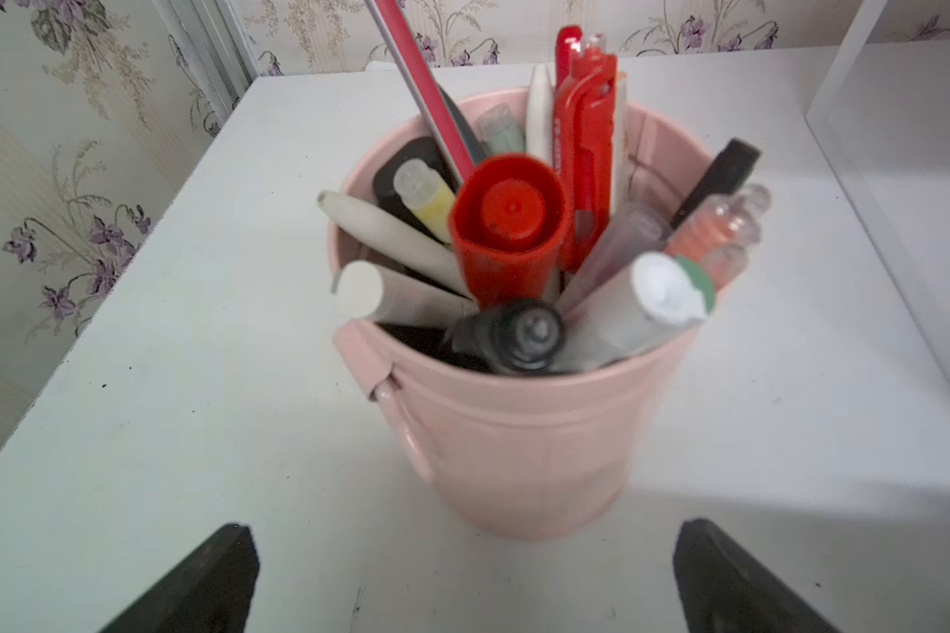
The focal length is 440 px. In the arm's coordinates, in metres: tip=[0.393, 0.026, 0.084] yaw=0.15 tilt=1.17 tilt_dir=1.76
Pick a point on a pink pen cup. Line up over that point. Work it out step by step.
Pink pen cup: at (526, 436)
Going straight down, the gripper lands at: (489, 598)
Gap right in the image ≈ 0.013 m
Gap up in the image ≈ 0.014 m
Image right, in the arm's axes = (cos(yaw), sin(yaw)) = (cos(0.15), sin(0.15)) = (0.989, 0.149)
Image up, in the arm's axes = (-sin(yaw), cos(yaw)) = (-0.149, 0.989)
Move = gap right * image right + gap up * image up = 0.013 * (0.989, 0.149) + 0.014 * (-0.149, 0.989) = (0.011, 0.016) m
New position = tip + move = (0.393, 0.026) + (0.011, 0.016) = (0.404, 0.042) m
Distance to move = sqrt(0.011^2 + 0.016^2) = 0.019 m
Lined up already (within 0.02 m)? 0.019 < 0.02, so yes
